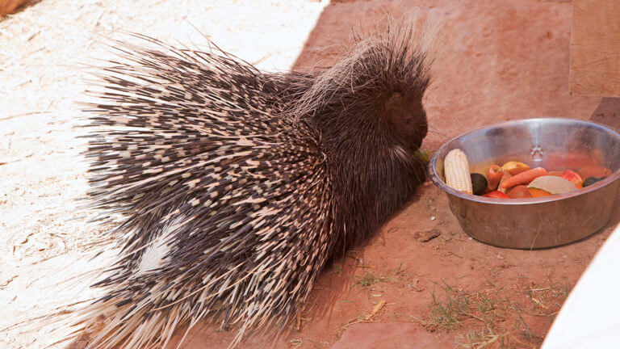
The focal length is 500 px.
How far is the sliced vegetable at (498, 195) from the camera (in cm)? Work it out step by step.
Opposite edges: (483, 195), (509, 197)
Real size: about 11.7 cm
Size in the image = sqrt((509 - 483)^2 + (197 - 195)^2) = 26 px
Distance from the camera = focal length * real size / size in the image = 500 * 11.7 / 26 = 225.0 cm
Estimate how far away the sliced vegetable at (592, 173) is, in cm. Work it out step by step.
Opposite edges: (577, 173), (611, 171)
Real size: about 15.0 cm
Size in the image = sqrt((611 - 577)^2 + (173 - 171)^2) = 34 px
Distance from the camera = focal length * real size / size in the image = 500 * 15.0 / 34 = 220.6 cm
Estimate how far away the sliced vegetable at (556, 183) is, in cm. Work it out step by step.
Opposite edges: (527, 186), (578, 188)
Real size: about 21.4 cm
Size in the image = sqrt((578 - 527)^2 + (188 - 186)^2) = 51 px
Distance from the camera = focal length * real size / size in the image = 500 * 21.4 / 51 = 209.8 cm
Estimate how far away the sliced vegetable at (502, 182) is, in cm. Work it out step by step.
Opposite edges: (508, 173), (500, 191)
Real size: about 9.3 cm
Size in the image = sqrt((508 - 500)^2 + (191 - 173)^2) = 20 px
Distance from the camera = focal length * real size / size in the image = 500 * 9.3 / 20 = 232.5 cm
